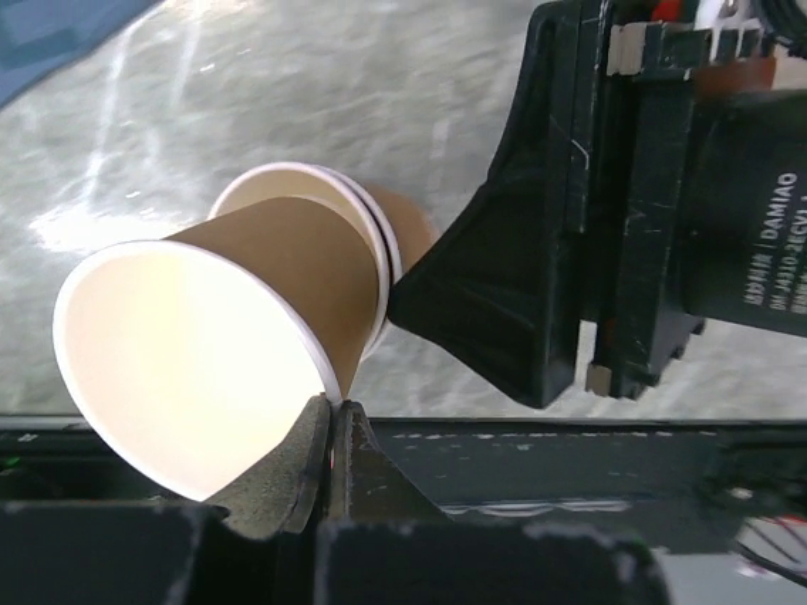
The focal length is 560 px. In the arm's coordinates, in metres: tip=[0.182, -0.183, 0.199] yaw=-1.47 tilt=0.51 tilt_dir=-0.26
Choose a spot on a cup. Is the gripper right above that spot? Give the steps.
Cup: pixel (198, 337)
Spot straight below the gripper: (292, 246)
Error right in the picture ≈ -0.040 m
Error up in the picture ≈ 0.005 m (as if seen from straight overhead; perspective puts the point's pixel below the landing spot)
Picture right, in the arm's axes = (cos(yaw), sin(yaw)) = (cos(-1.47), sin(-1.47)) = (0.101, -0.995)
Picture up, in the arm's axes = (-sin(yaw), cos(yaw)) = (0.995, 0.101)
Move = error right · picture right + error up · picture up = -0.040 · (0.101, -0.995) + 0.005 · (0.995, 0.101) = (0.001, 0.040) m
Target = tip + move = (0.182, -0.183) + (0.001, 0.040) = (0.183, -0.143) m
Length of the move = √(0.001² + 0.040²) = 0.040 m
Lined up (within 0.02 m)? 0.040 ≥ 0.02, so no
